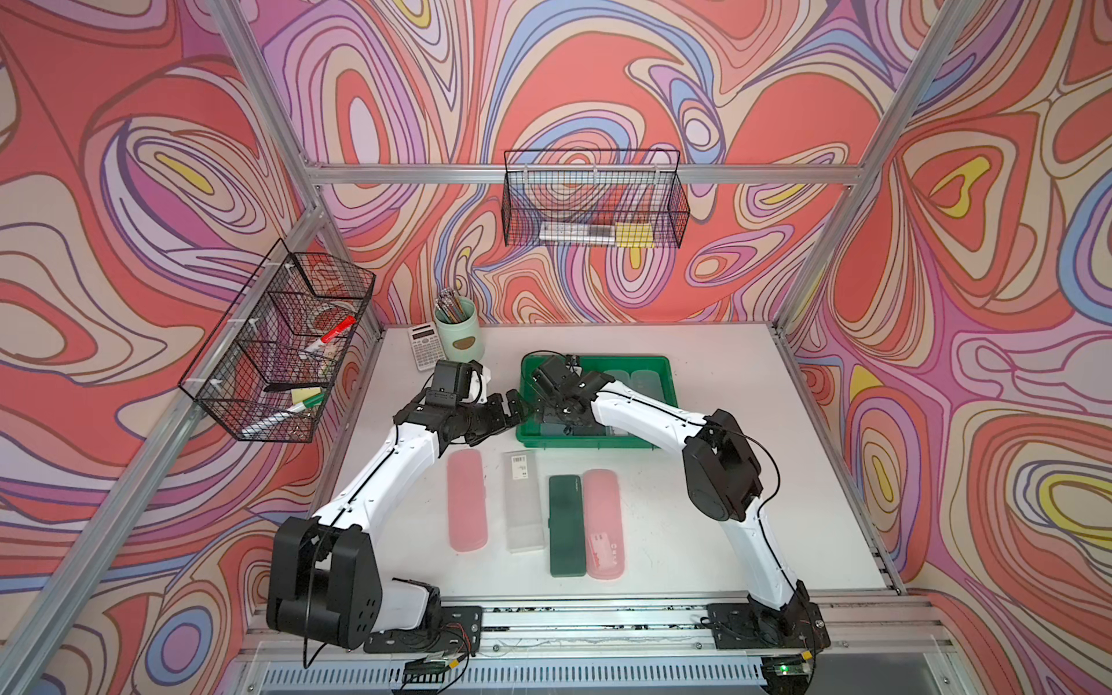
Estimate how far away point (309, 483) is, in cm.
95.7
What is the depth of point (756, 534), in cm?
59.7
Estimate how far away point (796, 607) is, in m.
0.650
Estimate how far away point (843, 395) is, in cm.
101.2
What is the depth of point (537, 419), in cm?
88.1
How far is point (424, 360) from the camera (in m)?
1.130
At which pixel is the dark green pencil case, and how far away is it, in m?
(566, 550), 0.820 m
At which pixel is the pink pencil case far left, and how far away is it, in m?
(467, 516), 0.881 m
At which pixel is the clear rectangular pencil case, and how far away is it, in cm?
(524, 472), 91.9 cm
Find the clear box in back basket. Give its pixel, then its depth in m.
(591, 233), 0.837 m
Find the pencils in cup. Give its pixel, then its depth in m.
(449, 303), 1.041 m
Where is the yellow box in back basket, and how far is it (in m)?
(642, 235), 0.938 m
